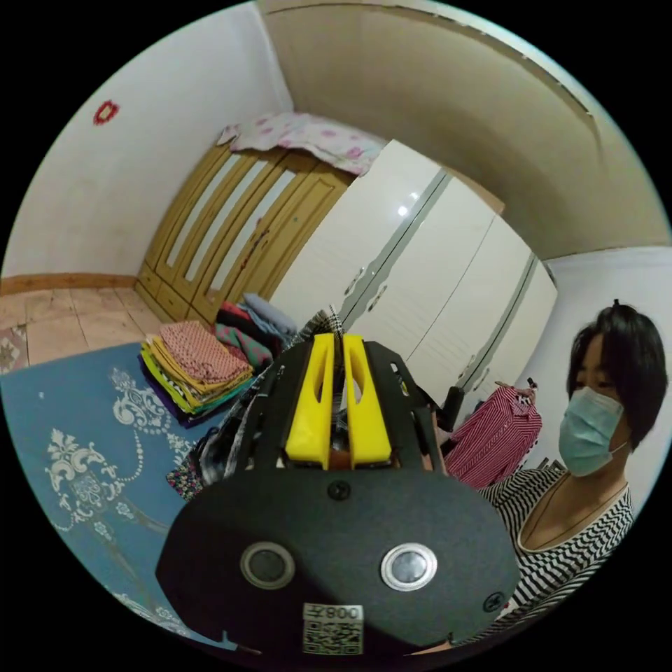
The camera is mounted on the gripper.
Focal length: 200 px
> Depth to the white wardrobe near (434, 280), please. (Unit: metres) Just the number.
2.222
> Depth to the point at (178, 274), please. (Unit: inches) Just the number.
90.1
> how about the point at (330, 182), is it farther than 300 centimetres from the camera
Nope
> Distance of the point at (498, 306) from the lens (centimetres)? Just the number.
221.4
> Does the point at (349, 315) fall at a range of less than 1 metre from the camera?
Nope
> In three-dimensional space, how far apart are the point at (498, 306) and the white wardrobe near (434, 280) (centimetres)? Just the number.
108.6
